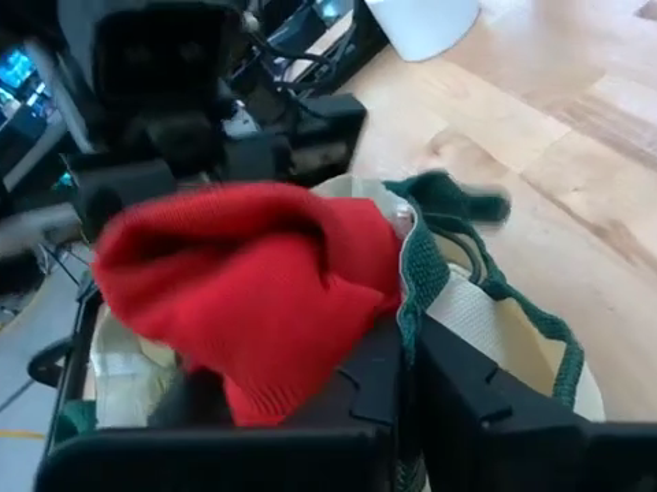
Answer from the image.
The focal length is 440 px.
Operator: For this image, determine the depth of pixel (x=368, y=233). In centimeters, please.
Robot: 11.7 centimeters
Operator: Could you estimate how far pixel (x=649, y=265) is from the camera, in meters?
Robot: 0.209 meters
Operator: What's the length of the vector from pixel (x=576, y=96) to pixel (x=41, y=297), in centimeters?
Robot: 428.4 centimeters
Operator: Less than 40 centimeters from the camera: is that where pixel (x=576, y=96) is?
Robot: Yep
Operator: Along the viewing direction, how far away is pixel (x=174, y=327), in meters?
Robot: 0.105 meters
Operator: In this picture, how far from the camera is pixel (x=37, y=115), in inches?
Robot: 33.7 inches
